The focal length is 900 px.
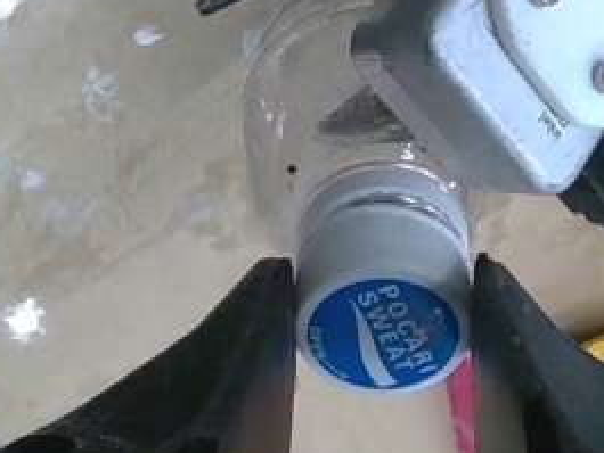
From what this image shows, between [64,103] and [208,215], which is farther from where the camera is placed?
[208,215]

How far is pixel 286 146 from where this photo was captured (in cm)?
16.6

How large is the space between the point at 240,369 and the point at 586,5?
8.5cm

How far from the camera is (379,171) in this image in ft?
0.479

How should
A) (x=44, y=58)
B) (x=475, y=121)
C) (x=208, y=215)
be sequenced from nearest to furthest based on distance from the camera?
(x=475, y=121), (x=44, y=58), (x=208, y=215)

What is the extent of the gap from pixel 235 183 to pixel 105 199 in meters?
0.057

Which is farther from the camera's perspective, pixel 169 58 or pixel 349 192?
pixel 169 58

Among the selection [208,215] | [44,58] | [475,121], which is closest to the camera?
[475,121]

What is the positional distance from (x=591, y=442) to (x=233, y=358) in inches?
1.67

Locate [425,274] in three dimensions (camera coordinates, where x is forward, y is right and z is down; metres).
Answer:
(0.134, 0.019, 0.007)

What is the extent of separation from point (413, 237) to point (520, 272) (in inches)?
14.44

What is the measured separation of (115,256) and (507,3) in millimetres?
302

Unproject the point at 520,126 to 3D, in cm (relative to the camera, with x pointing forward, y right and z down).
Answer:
(14.2, 3.5, -1.6)

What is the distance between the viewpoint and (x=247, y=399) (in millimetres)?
90

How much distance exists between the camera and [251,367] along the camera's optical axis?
0.103 metres

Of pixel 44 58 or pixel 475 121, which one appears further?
pixel 44 58

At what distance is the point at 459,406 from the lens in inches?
20.46

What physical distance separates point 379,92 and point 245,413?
0.078 meters

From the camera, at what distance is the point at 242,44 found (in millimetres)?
378

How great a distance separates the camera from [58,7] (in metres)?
0.350

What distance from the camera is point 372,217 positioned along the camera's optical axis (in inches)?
5.48

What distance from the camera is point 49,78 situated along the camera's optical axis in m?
0.362

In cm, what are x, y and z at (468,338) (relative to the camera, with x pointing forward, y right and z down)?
(10.6, 2.0, 1.3)
